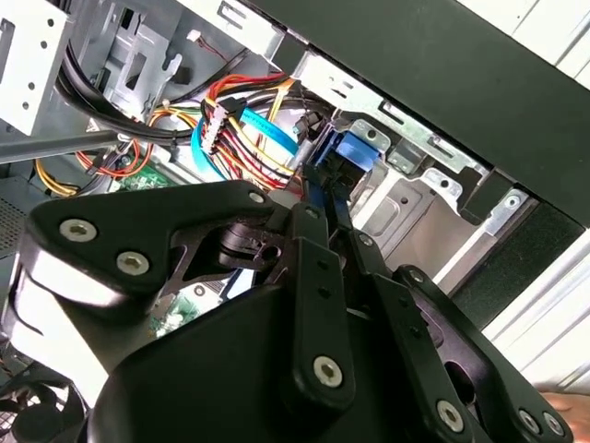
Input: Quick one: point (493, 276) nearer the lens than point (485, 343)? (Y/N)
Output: N
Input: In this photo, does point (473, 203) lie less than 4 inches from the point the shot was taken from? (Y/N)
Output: N
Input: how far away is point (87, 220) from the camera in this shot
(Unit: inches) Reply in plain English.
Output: The depth of point (87, 220) is 2.9 inches.
